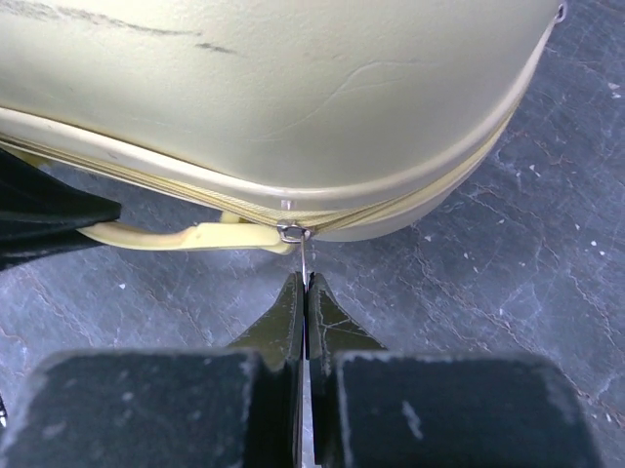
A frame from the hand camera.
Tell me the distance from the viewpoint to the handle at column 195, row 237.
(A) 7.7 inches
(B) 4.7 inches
A

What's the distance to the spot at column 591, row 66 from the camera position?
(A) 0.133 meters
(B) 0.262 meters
B

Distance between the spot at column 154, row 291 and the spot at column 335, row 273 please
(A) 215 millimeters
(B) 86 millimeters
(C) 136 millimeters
C

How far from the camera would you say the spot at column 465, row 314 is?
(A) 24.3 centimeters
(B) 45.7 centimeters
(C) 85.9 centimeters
A

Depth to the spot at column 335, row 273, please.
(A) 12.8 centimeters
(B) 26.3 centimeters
B

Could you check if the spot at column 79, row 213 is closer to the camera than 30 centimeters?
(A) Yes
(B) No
A

